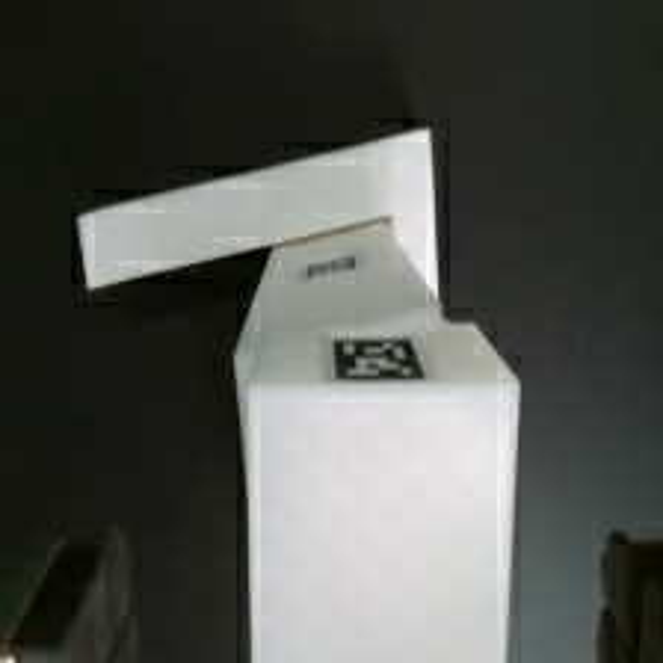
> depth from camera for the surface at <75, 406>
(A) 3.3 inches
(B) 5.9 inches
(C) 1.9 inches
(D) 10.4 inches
(D)
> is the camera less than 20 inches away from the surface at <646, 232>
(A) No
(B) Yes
(B)
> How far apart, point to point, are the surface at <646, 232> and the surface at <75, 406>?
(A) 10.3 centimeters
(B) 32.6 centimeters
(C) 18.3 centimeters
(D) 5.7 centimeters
(B)
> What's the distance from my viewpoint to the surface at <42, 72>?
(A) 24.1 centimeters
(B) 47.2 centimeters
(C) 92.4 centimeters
(A)
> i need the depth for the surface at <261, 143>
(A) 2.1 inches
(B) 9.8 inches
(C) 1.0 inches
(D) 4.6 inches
(B)
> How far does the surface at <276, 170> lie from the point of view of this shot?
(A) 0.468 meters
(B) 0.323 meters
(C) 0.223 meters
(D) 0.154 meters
(C)
